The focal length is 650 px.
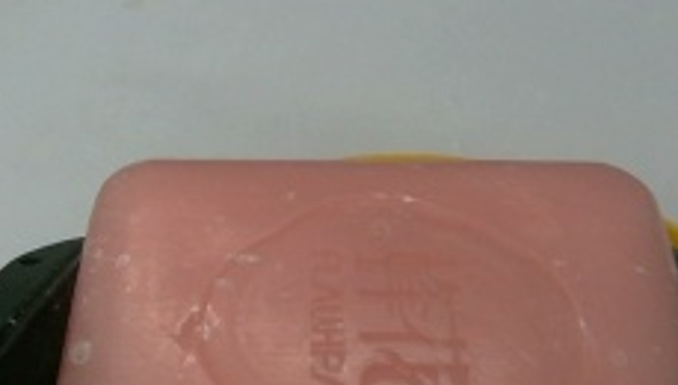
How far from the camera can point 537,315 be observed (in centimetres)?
7.3

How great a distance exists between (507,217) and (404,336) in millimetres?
21

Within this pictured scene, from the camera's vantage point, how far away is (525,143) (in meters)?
0.216

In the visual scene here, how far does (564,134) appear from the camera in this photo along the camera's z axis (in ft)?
0.707

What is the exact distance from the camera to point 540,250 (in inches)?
3.06

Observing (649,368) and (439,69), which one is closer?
(649,368)

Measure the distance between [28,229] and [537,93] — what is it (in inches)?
7.24

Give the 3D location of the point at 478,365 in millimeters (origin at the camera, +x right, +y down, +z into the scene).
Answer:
(15, 19, 69)

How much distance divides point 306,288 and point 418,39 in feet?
0.604

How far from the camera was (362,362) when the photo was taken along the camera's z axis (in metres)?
0.069

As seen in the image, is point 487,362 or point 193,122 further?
point 193,122

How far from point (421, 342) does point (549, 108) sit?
0.553 ft

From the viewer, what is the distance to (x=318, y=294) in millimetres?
73

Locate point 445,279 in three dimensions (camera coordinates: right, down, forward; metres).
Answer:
(0.012, 0.010, 0.075)

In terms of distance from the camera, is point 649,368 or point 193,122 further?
point 193,122

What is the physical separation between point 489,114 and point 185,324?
171 mm

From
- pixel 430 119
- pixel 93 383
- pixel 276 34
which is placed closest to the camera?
pixel 93 383

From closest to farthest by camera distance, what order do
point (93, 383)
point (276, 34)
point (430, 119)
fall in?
1. point (93, 383)
2. point (430, 119)
3. point (276, 34)

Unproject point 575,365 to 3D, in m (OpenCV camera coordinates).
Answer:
(0.026, 0.019, 0.070)

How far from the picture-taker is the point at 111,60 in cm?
25.8

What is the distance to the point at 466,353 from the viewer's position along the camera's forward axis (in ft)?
0.229

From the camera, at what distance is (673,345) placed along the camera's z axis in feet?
0.241

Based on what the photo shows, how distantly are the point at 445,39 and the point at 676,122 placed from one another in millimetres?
81
